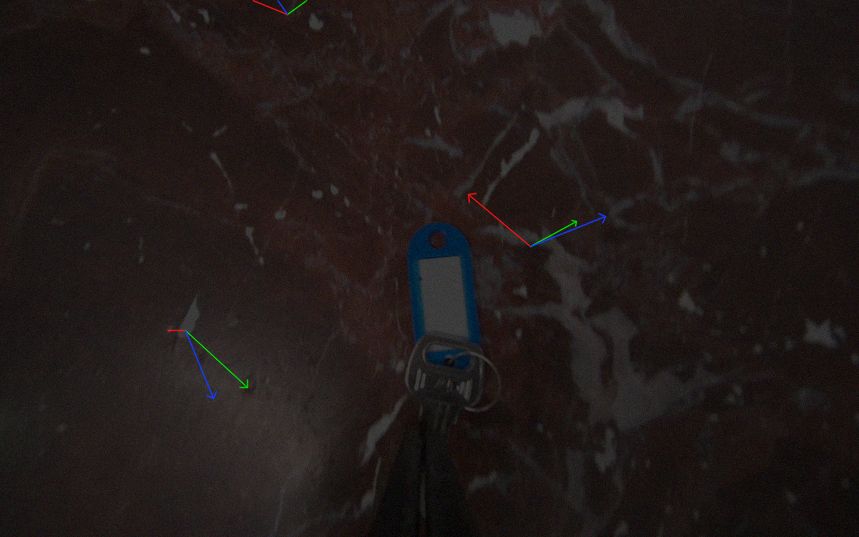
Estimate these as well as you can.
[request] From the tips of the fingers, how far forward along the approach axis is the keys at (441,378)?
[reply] Along the gripper's pointing direction, the keys at (441,378) lie ahead of the fingertips by 0.4 inches.
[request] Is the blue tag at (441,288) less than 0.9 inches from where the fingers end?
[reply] no
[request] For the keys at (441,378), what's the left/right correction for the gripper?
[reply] The lateral move that lines the hand up with the keys at (441,378) is 0.3 inches to the right.
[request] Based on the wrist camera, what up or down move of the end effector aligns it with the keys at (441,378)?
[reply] In the tool frame, the keys at (441,378)'s up/down displacement from the approach line is 0.6 inches up.
